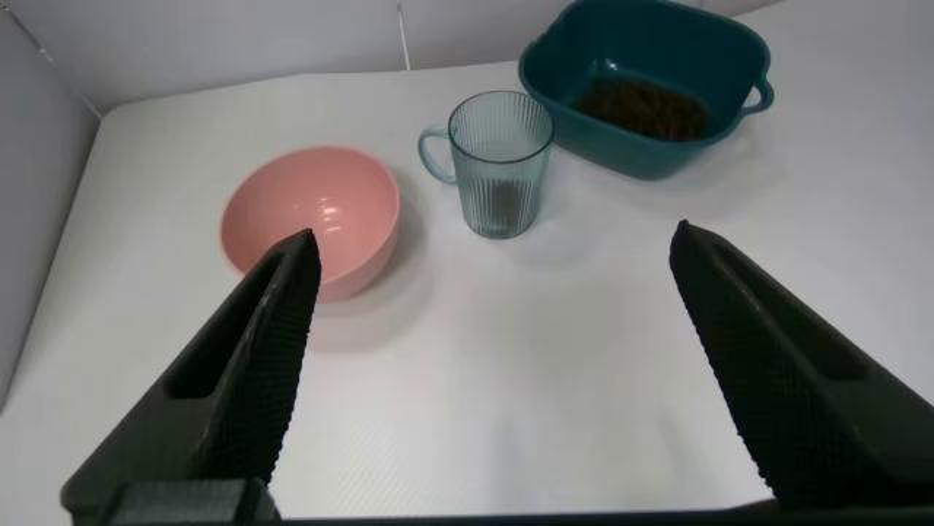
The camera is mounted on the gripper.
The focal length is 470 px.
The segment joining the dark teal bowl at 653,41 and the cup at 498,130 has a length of 24.1 cm.
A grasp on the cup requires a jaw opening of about 9.3 cm.
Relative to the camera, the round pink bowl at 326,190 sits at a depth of 44.9 cm.
